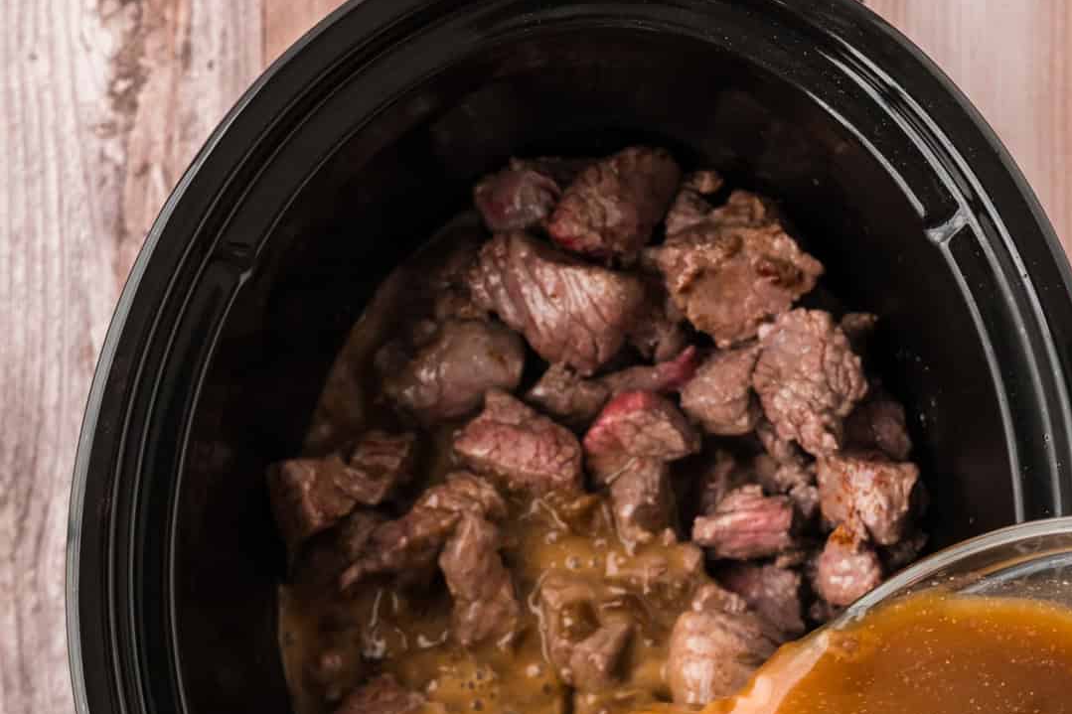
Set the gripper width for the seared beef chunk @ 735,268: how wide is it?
42mm
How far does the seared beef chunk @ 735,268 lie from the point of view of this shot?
644mm
